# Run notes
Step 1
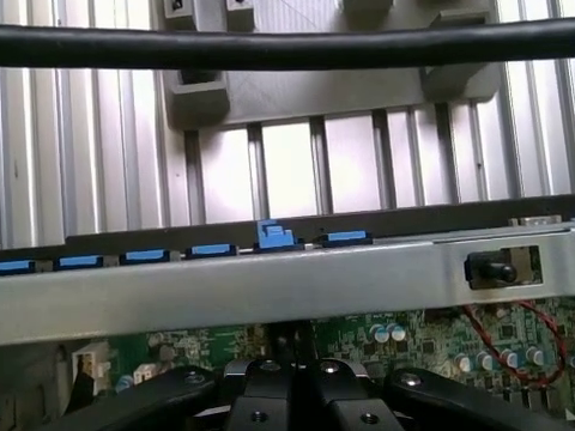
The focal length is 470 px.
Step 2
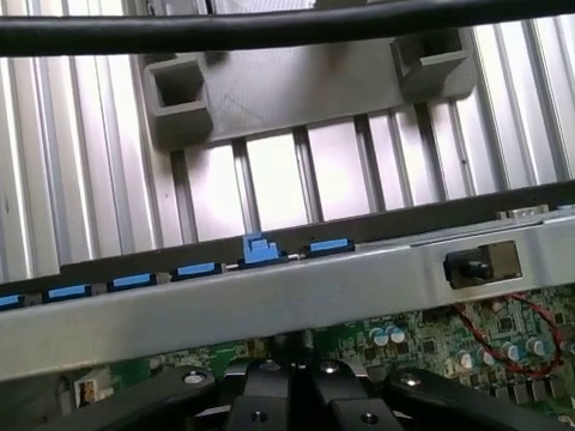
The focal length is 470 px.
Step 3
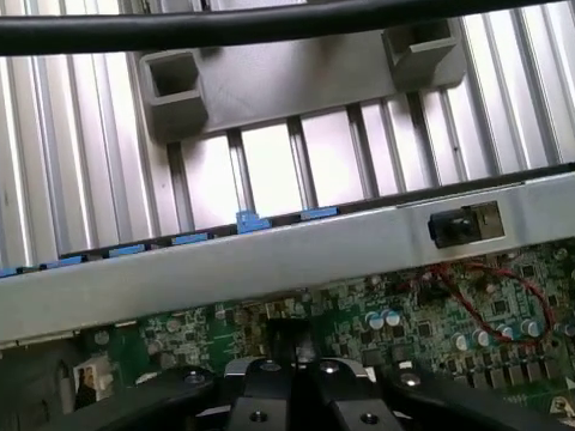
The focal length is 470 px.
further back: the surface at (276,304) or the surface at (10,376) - the surface at (276,304)
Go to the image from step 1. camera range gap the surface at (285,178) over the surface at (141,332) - 17.7 centimeters
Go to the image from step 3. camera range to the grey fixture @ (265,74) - 29.9 centimeters
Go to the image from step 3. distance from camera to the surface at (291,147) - 30.1 centimeters
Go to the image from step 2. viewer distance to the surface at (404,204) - 29.9 centimeters
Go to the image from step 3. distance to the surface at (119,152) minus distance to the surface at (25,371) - 8.3 centimeters
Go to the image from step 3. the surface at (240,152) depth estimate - 29.8 centimeters
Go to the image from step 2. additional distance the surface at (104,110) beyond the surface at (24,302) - 15.6 centimeters
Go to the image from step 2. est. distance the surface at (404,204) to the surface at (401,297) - 18.5 centimeters
